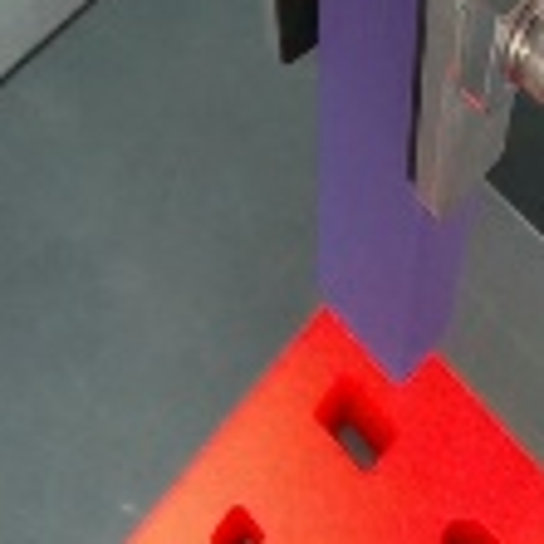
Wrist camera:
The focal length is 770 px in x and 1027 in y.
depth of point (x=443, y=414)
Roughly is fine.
38 cm
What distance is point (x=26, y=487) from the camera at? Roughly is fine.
43 cm
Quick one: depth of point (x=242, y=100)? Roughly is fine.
52 cm
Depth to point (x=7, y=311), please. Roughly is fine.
47 cm
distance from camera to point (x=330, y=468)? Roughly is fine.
37 cm
